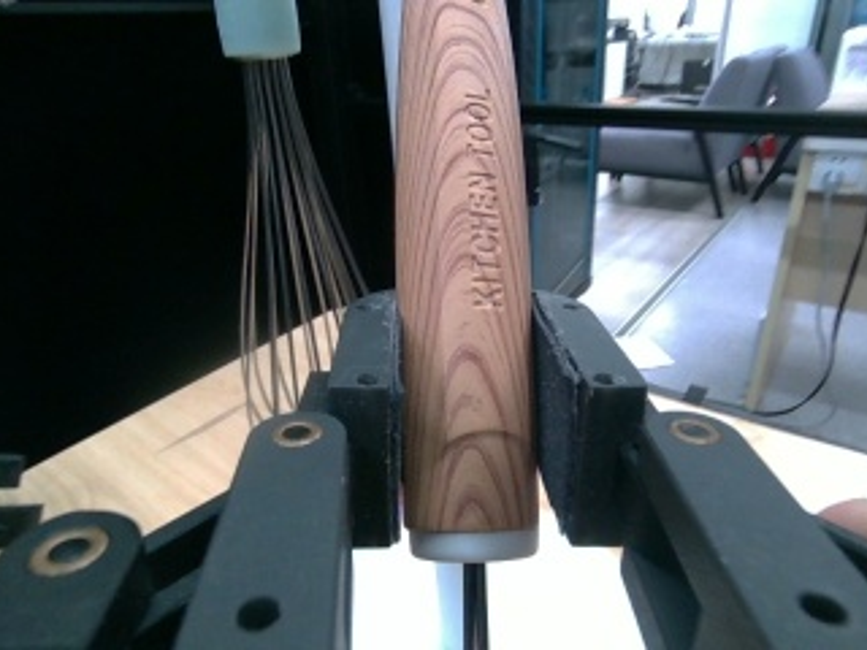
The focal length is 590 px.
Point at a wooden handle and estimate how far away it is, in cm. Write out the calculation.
Pixel: (461, 185)
Edge pixels: (396, 281), (529, 278)
Size in pixels = sqrt((529 - 396)^2 + (281 - 278)^2) = 133 px
Actual size: about 2.2 cm
Distance = focal length * actual size / size in pixels = 590 * 2.2 / 133 = 9.8 cm
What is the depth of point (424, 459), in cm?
8.9
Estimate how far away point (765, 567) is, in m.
0.05
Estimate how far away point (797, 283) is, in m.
1.39
